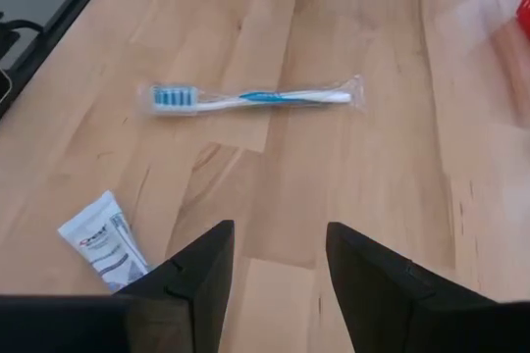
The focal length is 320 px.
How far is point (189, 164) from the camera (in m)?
0.226
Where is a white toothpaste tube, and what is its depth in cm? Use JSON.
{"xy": [96, 231], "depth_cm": 18.2}
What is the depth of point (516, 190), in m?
0.241
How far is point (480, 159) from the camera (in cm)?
25.2
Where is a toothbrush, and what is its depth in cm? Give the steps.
Position in the image: (173, 99)
Edges: (149, 100), (350, 100)
Span in pixels = 350 - 149 = 201 px
Real span: about 16.0 cm
Depth = focal length * real span / span in pixels = 320 * 16.0 / 201 = 25.5 cm
